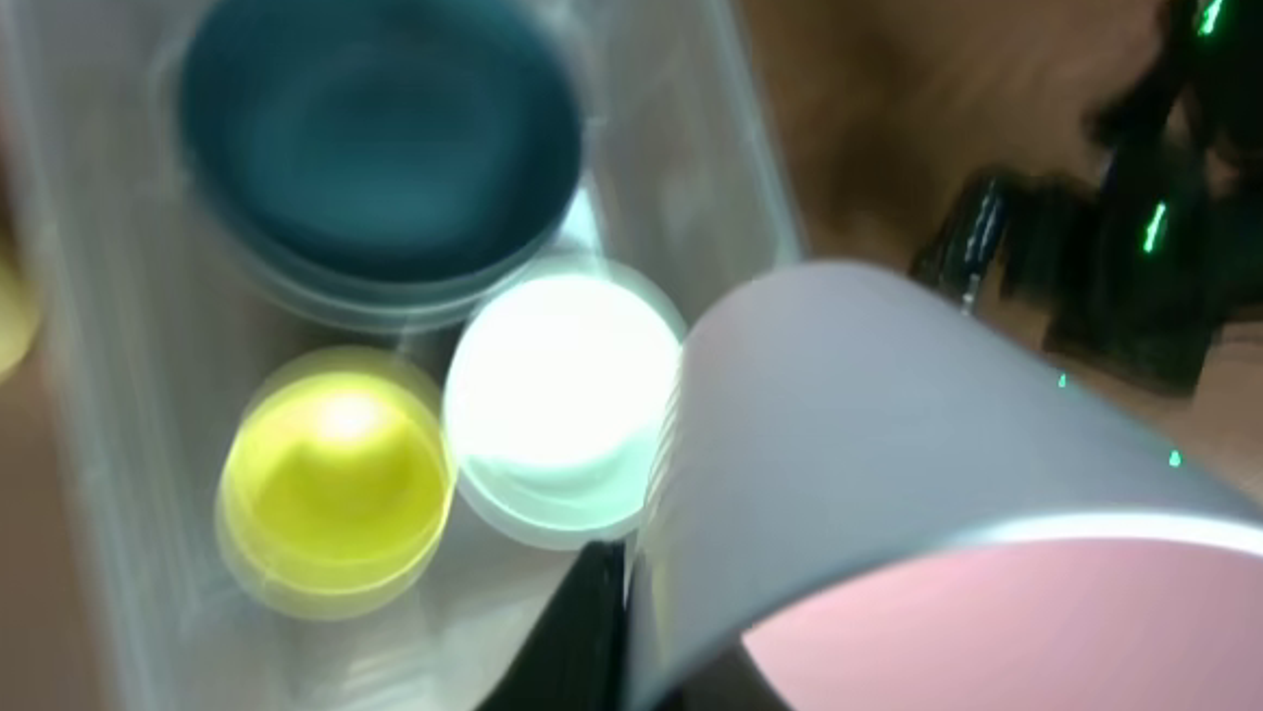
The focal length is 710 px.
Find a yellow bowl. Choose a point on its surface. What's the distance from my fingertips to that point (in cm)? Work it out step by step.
Where the fingertips would meet: pixel (611, 575), depth ≈ 9.5 cm
Yellow bowl: pixel (335, 494), depth ≈ 27.0 cm
Ahead = object depth - fingertip depth = 27.0 - 9.5 = 17.5 cm
Right of the fingertips ≈ -10.7 cm
Down from the fingertips ≈ 3.1 cm
Straight-line distance = √(ahead² + right² + down²) = √(17.5² + (-10.7)² + 3.1²) = 20.7 cm
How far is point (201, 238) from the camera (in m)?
0.358
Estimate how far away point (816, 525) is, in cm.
6.8
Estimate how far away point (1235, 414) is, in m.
0.557
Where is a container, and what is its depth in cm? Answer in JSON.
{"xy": [170, 335], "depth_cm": 34.8}
